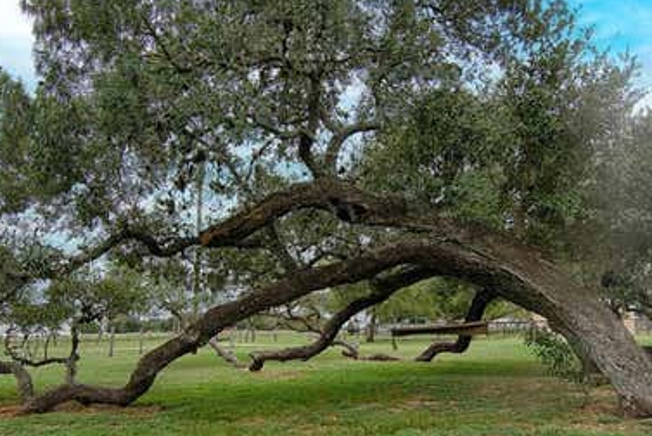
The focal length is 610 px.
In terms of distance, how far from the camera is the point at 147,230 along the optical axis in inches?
406

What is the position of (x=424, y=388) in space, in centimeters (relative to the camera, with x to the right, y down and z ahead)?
(197, 341, 1200)

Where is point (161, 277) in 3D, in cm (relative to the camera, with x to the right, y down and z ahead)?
(-348, 127, 1271)

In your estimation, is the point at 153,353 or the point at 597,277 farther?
the point at 597,277

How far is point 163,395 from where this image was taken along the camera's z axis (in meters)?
12.1

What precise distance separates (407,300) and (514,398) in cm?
2122

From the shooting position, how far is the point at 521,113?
9392 millimetres

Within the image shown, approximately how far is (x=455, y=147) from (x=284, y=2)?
316 centimetres

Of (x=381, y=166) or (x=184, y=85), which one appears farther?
(x=381, y=166)

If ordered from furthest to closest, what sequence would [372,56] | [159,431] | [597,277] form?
1. [597,277]
2. [372,56]
3. [159,431]

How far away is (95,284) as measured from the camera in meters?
12.4

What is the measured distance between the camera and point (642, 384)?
8.16 meters

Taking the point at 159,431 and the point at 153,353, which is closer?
the point at 159,431

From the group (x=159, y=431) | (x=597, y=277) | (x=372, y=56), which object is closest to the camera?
(x=159, y=431)

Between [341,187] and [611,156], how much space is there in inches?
166

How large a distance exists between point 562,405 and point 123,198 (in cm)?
761

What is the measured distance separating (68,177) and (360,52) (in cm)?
464

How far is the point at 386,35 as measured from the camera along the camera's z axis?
8.95 m

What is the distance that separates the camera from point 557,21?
1015 centimetres

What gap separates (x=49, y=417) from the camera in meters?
9.31

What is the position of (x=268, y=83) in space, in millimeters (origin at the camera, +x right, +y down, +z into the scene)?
(-924, -2141, 9927)

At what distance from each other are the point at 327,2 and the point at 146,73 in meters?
2.58

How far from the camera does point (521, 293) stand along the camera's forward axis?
29.9 feet
